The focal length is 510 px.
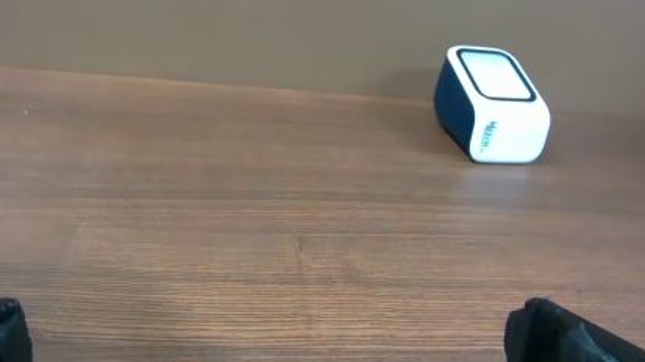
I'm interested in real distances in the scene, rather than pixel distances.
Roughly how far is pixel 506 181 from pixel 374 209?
16.4cm

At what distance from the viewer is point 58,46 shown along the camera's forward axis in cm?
55.0

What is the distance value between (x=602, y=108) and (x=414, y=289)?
1.684 ft

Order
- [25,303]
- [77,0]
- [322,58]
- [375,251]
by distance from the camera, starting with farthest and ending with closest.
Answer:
1. [322,58]
2. [77,0]
3. [375,251]
4. [25,303]

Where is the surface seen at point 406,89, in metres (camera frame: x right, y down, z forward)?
(0.107, -0.118, 0.660)

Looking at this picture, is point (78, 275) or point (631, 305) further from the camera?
point (631, 305)

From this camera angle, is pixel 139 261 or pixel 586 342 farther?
pixel 139 261

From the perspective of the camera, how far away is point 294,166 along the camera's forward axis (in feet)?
1.572

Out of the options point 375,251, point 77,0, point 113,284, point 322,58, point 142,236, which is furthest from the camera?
point 322,58

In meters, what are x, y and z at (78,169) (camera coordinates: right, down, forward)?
(-0.209, -0.010, 0.416)

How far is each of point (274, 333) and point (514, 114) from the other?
0.348m

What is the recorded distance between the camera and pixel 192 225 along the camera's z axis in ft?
1.261

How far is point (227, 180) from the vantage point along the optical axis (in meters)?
0.442

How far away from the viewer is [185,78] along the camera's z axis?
0.599m

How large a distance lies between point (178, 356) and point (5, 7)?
0.455 m

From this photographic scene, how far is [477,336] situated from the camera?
34.6cm

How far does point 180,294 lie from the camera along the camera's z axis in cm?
32.7

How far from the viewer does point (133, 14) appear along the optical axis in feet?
1.789

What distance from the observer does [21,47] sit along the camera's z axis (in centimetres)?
54.3

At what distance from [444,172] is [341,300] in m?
0.221

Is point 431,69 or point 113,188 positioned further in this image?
point 431,69

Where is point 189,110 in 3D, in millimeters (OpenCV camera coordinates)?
(-145, -77, 537)

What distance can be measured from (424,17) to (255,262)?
1.282 feet
